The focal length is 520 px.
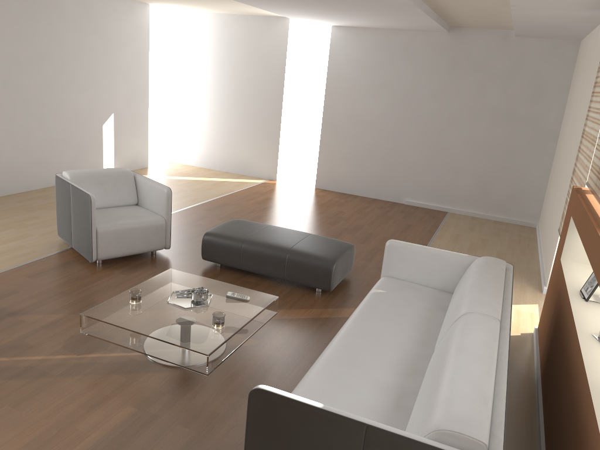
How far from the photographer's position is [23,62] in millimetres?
6310

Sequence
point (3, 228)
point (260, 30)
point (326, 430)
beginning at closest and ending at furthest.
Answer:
1. point (326, 430)
2. point (3, 228)
3. point (260, 30)

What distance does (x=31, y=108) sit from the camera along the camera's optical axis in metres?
6.54

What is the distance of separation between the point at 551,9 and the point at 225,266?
364cm

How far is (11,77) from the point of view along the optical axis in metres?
6.20

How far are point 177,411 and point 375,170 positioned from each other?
590 cm

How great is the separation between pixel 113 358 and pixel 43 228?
278 centimetres

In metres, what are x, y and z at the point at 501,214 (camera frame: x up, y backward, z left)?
(0.15, -7.52, -2.91)

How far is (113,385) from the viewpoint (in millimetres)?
2955

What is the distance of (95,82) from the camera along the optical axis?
7.42 meters

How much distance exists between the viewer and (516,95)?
279 inches

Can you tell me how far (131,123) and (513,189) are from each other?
19.3 ft

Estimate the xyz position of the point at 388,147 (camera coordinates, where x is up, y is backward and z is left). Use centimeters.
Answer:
(118, -793, -135)

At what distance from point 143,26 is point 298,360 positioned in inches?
261

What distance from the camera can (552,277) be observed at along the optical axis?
12.5ft

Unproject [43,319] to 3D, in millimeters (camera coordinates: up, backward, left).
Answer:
(-653, -3606, 1779)

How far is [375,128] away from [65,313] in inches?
216

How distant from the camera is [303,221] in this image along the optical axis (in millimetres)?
6547

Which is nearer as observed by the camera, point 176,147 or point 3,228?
point 3,228

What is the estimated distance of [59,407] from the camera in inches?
108

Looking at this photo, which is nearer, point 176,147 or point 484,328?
point 484,328

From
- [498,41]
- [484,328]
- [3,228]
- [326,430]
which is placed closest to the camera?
[326,430]

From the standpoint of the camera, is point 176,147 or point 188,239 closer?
point 188,239
